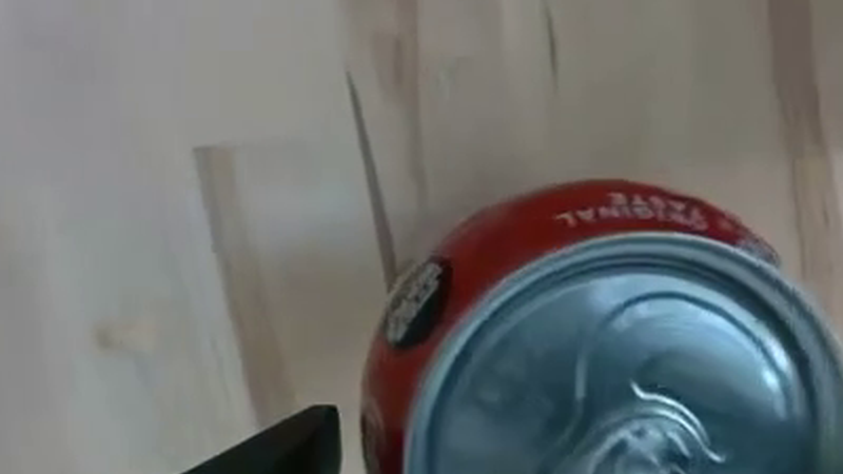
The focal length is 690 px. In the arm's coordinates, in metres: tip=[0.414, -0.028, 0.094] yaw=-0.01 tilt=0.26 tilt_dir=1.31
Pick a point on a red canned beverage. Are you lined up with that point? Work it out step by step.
Red canned beverage: at (618, 445)
Going straight down, the gripper lands at: (583, 439)
Error right in the image ≈ 0.000 m
Error up in the image ≈ 0.007 m
Image right, in the arm's axes = (cos(yaw), sin(yaw)) = (cos(-0.01), sin(-0.01)) = (1.000, -0.010)
Image up, in the arm's axes = (-sin(yaw), cos(yaw)) = (0.010, 1.000)
Move = error right · image right + error up · image up = 0.000 · (1.000, -0.010) + 0.007 · (0.010, 1.000) = (0.000, 0.007) m
Goal = tip + move = (0.414, -0.028) + (0.000, 0.007) = (0.414, -0.021) m
Length of the move = √(0.000² + 0.007²) = 0.007 m
Lined up (within 0.02 m)? 0.007 < 0.02, so yes
